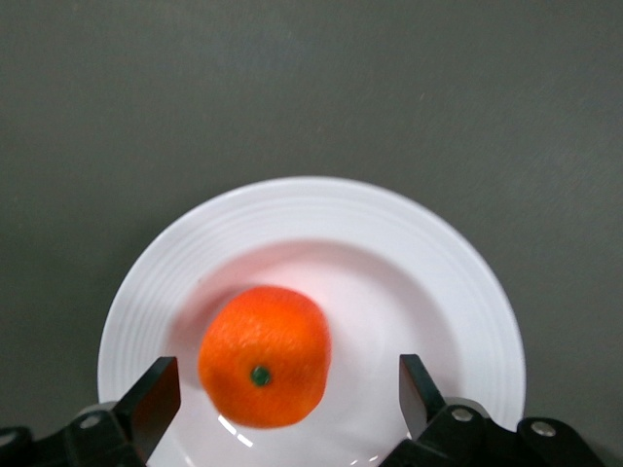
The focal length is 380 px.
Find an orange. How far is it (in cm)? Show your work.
Position in the image: (265, 352)
Edge pixels: (251, 426), (277, 287)
Size in pixels = √((277 − 251)² + (426 − 287)²) = 141 px
Real size ≈ 6.7 cm
Depth = focal length × real size ÷ size in pixels = 380 × 6.7 ÷ 141 = 18.1 cm
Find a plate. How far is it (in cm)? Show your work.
Position in the image: (401, 286)
Edge pixels: (106, 322), (515, 322)
Size in pixels = 515 − 106 = 409 px
Real size ≈ 21.0 cm
Depth = focal length × real size ÷ size in pixels = 380 × 21.0 ÷ 409 = 19.5 cm
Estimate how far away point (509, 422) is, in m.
0.196
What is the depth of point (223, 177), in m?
0.218
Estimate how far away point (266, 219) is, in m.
0.190
